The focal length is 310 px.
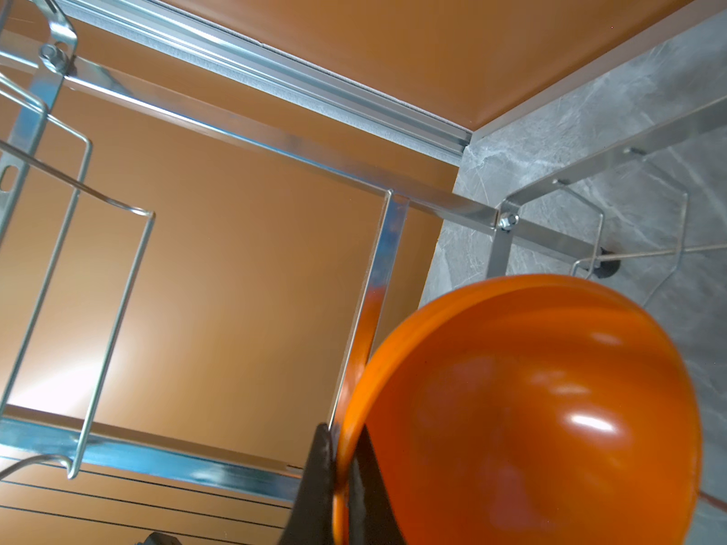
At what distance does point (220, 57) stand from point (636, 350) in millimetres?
527

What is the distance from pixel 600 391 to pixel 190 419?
1.765ft

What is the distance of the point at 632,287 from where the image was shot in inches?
7.47

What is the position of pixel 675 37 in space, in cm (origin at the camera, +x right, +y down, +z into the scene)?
(19.6, -13.9, 20.4)

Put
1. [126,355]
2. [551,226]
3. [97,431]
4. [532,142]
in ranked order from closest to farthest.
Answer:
[97,431] → [551,226] → [532,142] → [126,355]

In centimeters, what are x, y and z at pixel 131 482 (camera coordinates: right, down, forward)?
(-37.0, 31.2, 46.6)

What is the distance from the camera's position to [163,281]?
1.462 feet

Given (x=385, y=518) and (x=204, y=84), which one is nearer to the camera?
(x=385, y=518)

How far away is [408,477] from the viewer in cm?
10.9

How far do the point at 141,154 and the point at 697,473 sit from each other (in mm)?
580

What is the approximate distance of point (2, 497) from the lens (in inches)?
16.88

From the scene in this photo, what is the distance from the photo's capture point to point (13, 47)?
13.2cm

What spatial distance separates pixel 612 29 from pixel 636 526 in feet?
1.06

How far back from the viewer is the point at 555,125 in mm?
283

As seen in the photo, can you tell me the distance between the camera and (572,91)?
0.901 ft

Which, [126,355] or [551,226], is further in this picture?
[126,355]

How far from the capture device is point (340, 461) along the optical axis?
76 mm

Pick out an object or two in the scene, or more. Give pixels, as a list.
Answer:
- orange bowl (529, 414)
